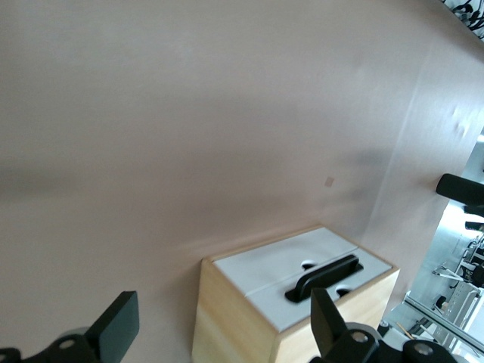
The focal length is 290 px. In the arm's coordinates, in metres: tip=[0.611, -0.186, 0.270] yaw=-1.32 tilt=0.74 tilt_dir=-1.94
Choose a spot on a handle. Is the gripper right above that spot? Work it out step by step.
Handle: at (324, 276)
Going straight down, the gripper lands at: (102, 154)
Error right in the image ~ 0.259 m
Error up in the image ~ -0.236 m
Image right, in the arm's axes = (cos(yaw), sin(yaw)) = (cos(-1.32), sin(-1.32)) = (0.248, -0.969)
Image up, in the arm's axes = (-sin(yaw), cos(yaw)) = (0.969, 0.248)
Move = error right * image right + error up * image up = 0.259 * (0.248, -0.969) + (-0.236) * (0.969, 0.248) = (-0.164, -0.309) m
New position = tip + move = (0.611, -0.186) + (-0.164, -0.309) = (0.447, -0.495) m
Length of the move = sqrt((-0.164)**2 + (-0.309)**2) = 0.350 m
Lined up (within 0.02 m)? 0.350 >= 0.02, so no
